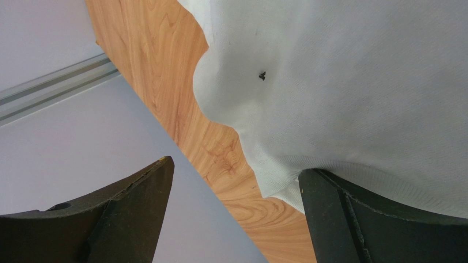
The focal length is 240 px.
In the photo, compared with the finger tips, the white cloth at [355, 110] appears higher.
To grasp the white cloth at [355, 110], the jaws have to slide right.
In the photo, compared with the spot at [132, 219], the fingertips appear higher.
